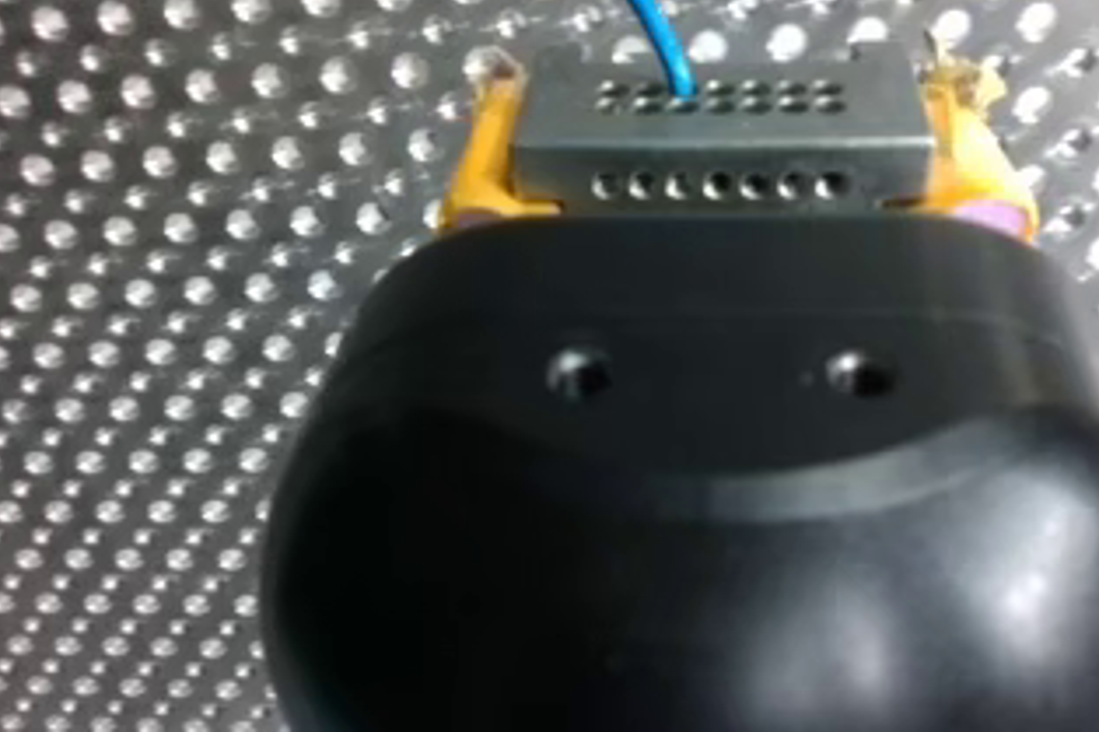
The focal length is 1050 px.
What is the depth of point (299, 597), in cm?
7.5
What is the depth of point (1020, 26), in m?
0.257
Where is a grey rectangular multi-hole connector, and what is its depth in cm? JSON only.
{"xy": [799, 138], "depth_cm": 12.0}
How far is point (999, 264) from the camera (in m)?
0.083
